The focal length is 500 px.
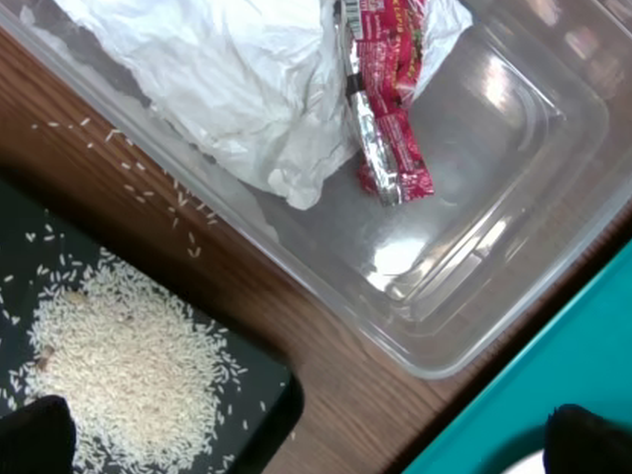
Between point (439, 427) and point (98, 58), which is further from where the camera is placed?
point (439, 427)

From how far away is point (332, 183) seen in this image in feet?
1.03

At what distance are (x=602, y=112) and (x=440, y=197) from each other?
0.361 feet

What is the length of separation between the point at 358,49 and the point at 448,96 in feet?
0.25

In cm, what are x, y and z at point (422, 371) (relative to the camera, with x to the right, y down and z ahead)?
(4.8, 6.0, 22.0)

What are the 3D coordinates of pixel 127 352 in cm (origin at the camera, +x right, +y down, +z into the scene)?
(-12.4, 7.6, 32.2)

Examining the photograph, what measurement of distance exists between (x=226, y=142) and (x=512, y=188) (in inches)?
7.07

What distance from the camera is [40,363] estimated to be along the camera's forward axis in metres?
0.32

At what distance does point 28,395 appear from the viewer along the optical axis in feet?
1.07

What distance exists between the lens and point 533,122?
0.31 metres

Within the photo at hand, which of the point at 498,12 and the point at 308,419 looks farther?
the point at 308,419

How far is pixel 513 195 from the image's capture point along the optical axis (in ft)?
1.03

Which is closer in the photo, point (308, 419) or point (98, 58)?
point (98, 58)

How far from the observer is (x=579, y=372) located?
1.065ft

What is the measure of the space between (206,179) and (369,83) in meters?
0.11

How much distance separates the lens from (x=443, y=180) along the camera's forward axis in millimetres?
314

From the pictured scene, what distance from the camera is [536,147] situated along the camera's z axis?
0.31 metres

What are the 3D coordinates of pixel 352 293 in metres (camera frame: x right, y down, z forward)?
(0.023, 0.036, 0.319)

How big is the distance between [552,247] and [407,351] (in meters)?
0.08

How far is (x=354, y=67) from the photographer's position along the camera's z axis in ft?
0.87

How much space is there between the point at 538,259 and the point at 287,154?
144 mm
